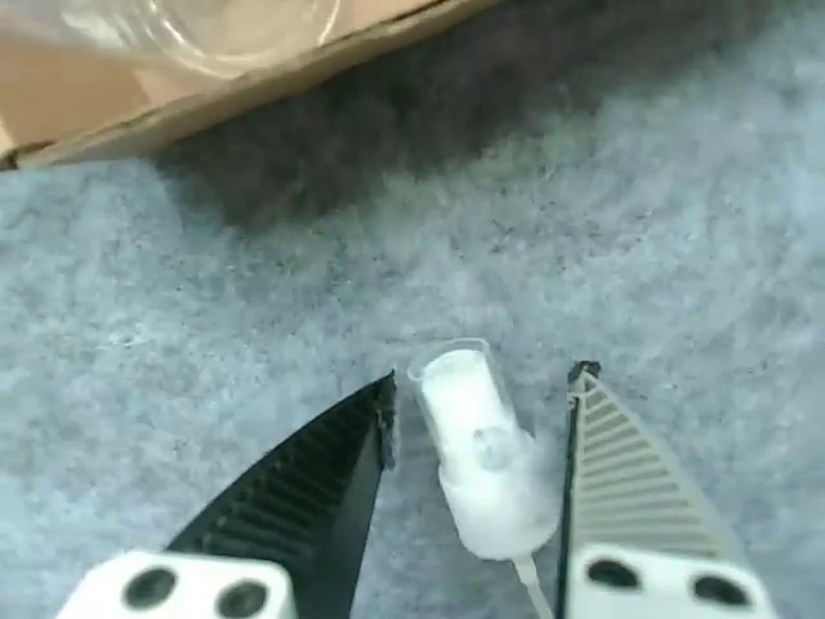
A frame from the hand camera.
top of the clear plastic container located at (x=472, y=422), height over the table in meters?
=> 0.015 meters
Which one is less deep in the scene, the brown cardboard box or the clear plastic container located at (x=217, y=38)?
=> the brown cardboard box
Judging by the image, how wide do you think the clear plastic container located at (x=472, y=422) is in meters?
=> 0.018 meters
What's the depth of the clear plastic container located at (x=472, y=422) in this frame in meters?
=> 0.120 meters
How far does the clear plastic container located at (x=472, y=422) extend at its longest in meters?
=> 0.028 meters
